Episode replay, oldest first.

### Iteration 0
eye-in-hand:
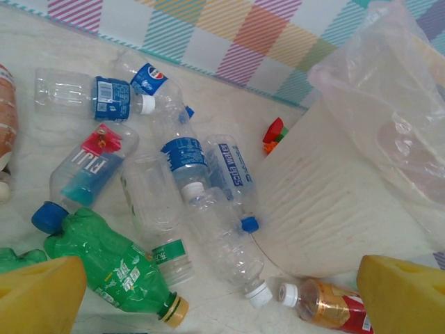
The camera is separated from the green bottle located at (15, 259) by 245 mm.

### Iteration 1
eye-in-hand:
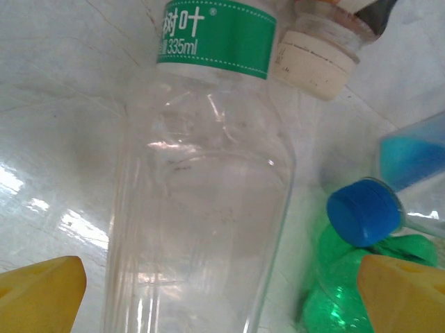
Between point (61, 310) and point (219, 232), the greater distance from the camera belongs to point (219, 232).

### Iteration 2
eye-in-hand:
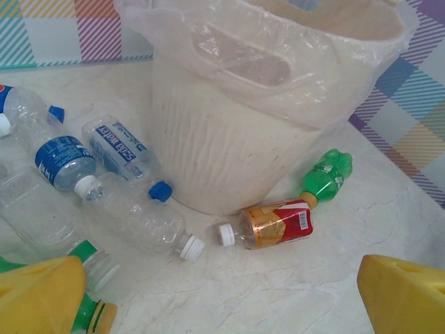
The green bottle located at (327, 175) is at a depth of 461 mm.
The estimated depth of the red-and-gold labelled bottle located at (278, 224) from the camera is 376 mm.
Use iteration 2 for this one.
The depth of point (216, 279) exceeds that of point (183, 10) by 161 mm.
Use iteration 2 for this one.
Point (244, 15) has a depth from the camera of 190 mm.
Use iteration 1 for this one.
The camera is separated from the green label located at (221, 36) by 85 mm.
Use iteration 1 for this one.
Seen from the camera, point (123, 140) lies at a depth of 119 mm.
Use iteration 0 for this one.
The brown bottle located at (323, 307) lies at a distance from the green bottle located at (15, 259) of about 363 mm.
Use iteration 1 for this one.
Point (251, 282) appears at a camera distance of 174 mm.
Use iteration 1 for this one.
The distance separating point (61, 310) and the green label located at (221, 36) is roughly 96 mm.
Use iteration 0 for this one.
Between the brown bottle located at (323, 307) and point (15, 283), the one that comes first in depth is point (15, 283).
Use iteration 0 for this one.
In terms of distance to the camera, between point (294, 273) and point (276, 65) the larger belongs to point (276, 65).
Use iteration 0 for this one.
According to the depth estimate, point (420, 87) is 217 mm from the camera.
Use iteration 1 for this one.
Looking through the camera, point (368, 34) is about 105 mm away.
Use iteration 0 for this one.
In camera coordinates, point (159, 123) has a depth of 418 mm.
